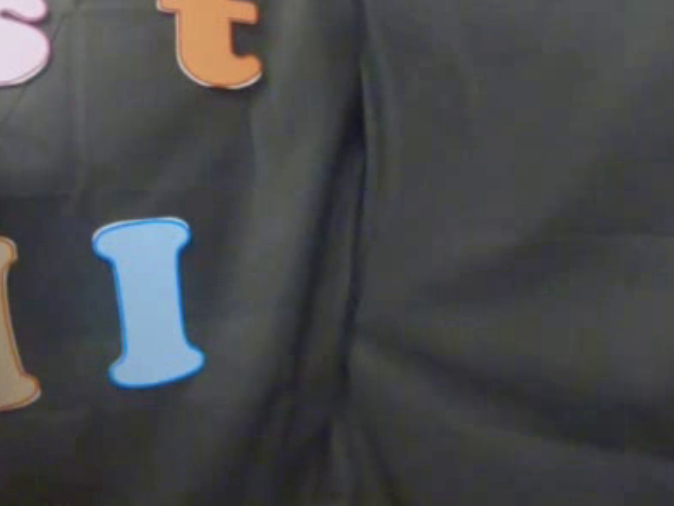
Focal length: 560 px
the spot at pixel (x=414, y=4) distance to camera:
34.6 in
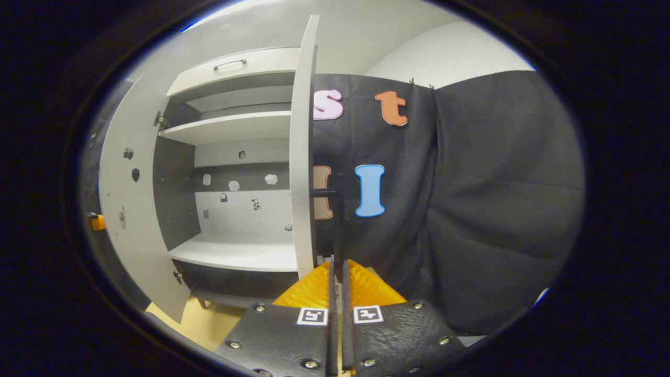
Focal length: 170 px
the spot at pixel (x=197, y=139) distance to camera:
15.8 in
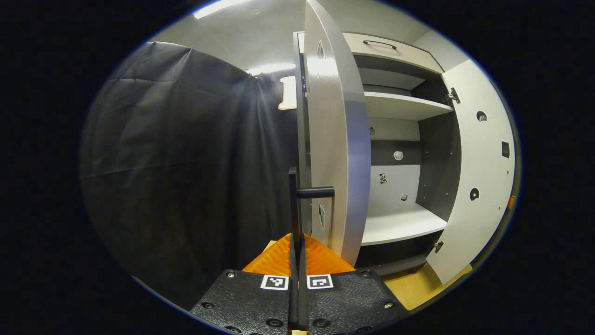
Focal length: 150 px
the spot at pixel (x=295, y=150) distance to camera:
33.9 in
